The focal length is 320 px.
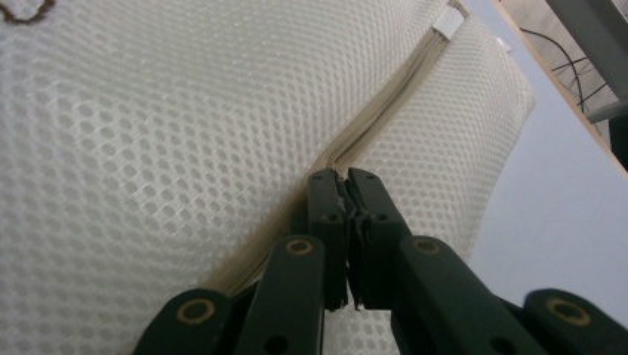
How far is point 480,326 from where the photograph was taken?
4.8 centimetres

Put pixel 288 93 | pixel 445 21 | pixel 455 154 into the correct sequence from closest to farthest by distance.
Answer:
1. pixel 288 93
2. pixel 455 154
3. pixel 445 21

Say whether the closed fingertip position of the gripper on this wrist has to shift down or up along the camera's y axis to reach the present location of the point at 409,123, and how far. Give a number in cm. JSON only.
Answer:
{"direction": "up", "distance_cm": 3.0}

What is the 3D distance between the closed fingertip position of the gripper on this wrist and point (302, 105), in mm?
35

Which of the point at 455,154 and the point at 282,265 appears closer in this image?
the point at 282,265

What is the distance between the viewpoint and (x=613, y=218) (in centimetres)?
21.6

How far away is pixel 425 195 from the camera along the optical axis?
0.391 ft

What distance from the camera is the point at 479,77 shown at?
171 mm

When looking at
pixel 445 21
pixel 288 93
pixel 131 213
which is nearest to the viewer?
pixel 131 213

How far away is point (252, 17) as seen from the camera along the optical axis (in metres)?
0.12

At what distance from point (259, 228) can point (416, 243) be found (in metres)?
0.04

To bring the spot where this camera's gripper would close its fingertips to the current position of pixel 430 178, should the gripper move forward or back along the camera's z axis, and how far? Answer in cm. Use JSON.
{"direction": "forward", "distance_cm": 2.3}

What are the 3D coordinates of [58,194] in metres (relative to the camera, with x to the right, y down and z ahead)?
(-0.062, 0.004, 0.078)

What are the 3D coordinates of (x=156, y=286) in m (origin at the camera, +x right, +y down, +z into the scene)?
(-0.036, 0.025, 0.072)

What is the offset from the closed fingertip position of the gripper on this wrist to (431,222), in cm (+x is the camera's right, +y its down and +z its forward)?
(3.3, 1.0, 0.3)

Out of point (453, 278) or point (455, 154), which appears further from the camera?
point (455, 154)

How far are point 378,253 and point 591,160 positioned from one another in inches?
9.31

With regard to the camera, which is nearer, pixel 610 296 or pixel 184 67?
pixel 184 67

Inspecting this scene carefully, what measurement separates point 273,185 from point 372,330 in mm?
48

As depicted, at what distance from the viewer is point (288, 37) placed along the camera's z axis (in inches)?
4.92

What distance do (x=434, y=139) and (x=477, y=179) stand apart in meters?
0.03

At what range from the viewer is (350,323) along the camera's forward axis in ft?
0.28

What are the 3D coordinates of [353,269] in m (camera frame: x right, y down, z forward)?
(0.010, 0.023, 0.080)

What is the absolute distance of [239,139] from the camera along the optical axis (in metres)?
0.09

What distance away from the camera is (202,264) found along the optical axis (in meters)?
0.08

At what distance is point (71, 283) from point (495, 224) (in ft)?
0.56

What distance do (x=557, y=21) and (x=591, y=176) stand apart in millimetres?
1802
